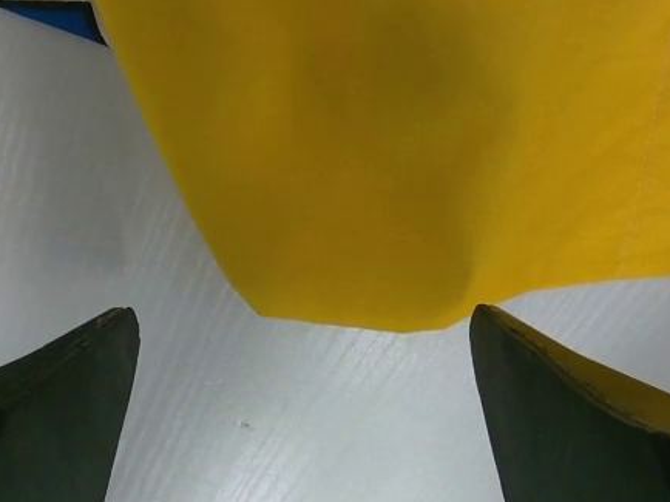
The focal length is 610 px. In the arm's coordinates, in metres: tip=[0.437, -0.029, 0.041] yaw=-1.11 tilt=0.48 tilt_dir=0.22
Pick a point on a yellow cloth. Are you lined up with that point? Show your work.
Yellow cloth: pixel (433, 94)
Spot straight below the gripper: (296, 296)
Error right in the image: about 0.034 m
Error up in the image: about 0.052 m
Image right, in the arm's axes = (cos(yaw), sin(yaw)) = (cos(-1.11), sin(-1.11)) = (0.445, -0.896)
Image up, in the arm's axes = (-sin(yaw), cos(yaw)) = (0.896, 0.445)
Move = error right * image right + error up * image up = 0.034 * (0.445, -0.896) + 0.052 * (0.896, 0.445) = (0.062, -0.007) m
Target = tip + move = (0.437, -0.029) + (0.062, -0.007) = (0.499, -0.036) m
Distance to move = sqrt(0.062^2 + (-0.007)^2) = 0.062 m
Lined up (within 0.02 m)? 0.062 >= 0.02, so no
